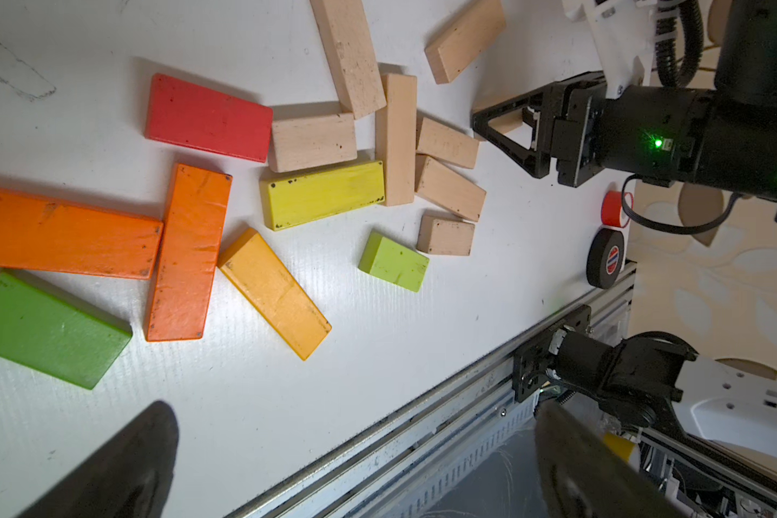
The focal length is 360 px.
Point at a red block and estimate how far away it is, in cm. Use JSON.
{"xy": [201, 119], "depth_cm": 18.5}
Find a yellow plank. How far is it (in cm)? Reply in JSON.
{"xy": [251, 266], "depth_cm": 21.3}
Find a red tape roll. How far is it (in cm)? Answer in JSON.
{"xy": [612, 216], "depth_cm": 53.3}
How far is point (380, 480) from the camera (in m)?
0.330
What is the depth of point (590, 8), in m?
0.265
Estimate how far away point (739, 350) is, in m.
0.586
